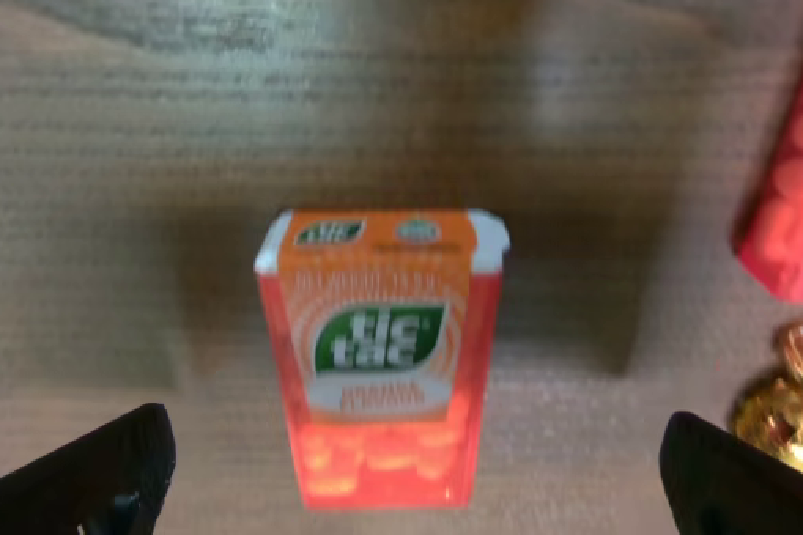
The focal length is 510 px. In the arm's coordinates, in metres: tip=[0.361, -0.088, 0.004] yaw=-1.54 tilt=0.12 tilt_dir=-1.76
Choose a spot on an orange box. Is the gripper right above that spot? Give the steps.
Orange box: pixel (381, 364)
Where the gripper would land: (407, 441)
Gap right in the image ~ -0.003 m
Gap up in the image ~ 0.021 m
Image right, in the arm's axes = (cos(yaw), sin(yaw)) = (cos(-1.54), sin(-1.54)) = (0.031, -1.000)
Image up, in the arm's axes = (-sin(yaw), cos(yaw)) = (1.000, 0.031)
Move = gap right * image right + gap up * image up = -0.003 * (0.031, -1.000) + 0.021 * (1.000, 0.031) = (0.021, 0.004) m
Goal = tip + move = (0.361, -0.088) + (0.021, 0.004) = (0.382, -0.084) m
Length of the move = sqrt(0.021**2 + 0.004**2) = 0.021 m
Lined up (within 0.02 m)? 0.021 >= 0.02, so no
